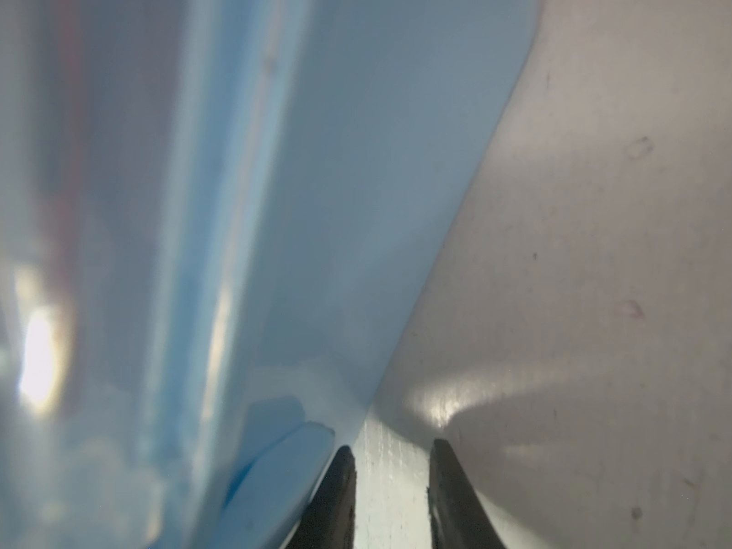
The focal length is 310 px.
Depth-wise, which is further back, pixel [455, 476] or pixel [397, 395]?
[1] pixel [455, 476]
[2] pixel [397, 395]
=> 2
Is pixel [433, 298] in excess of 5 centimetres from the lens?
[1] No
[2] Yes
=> 2
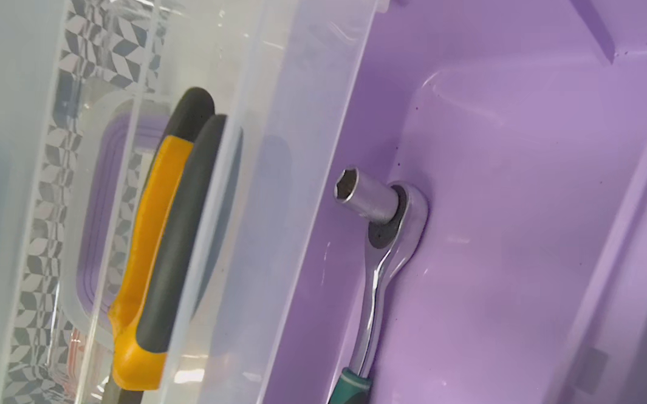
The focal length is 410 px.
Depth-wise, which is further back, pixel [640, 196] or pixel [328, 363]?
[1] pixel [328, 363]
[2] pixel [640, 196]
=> 1
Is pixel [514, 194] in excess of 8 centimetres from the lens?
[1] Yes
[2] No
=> 1
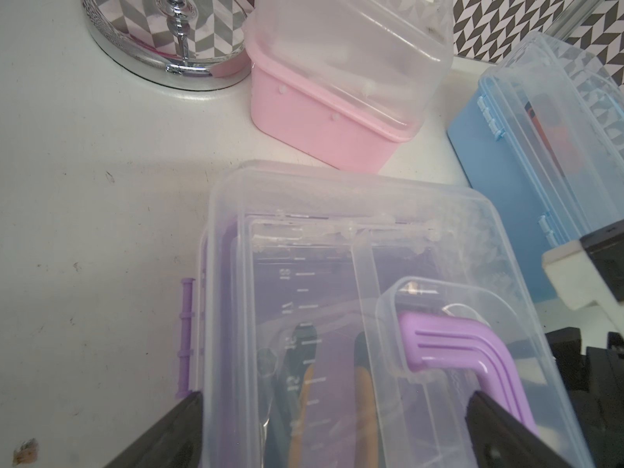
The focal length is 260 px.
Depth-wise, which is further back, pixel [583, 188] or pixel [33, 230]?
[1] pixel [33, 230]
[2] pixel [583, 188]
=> 2
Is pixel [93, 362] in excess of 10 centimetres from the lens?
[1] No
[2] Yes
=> 2
